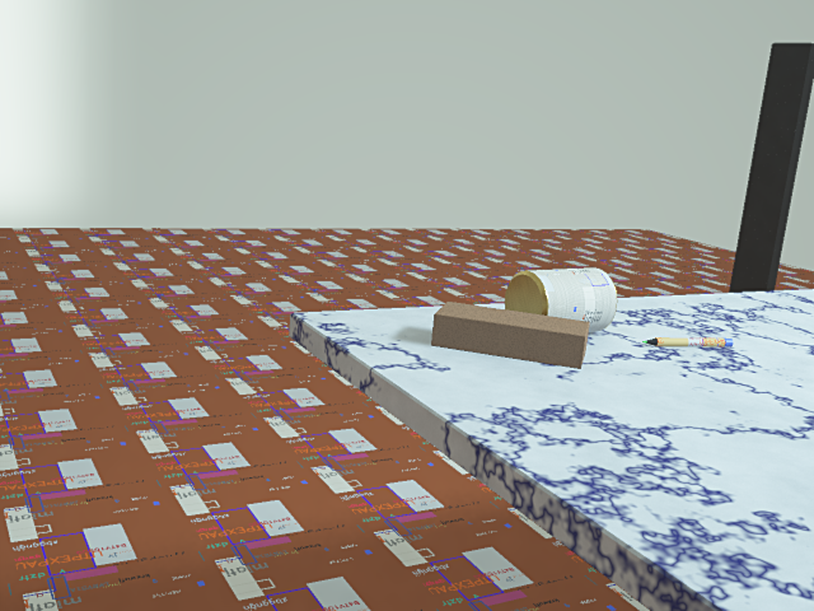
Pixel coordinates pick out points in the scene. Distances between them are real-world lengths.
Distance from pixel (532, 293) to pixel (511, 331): 9 cm
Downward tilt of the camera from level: 14 degrees
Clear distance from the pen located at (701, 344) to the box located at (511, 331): 9 cm
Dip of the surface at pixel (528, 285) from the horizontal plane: 89 degrees
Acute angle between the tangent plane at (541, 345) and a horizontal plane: 90 degrees
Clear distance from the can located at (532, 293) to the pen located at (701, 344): 4 cm
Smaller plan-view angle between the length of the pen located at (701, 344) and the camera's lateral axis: 15 degrees
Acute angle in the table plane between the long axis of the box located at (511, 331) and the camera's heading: 76 degrees
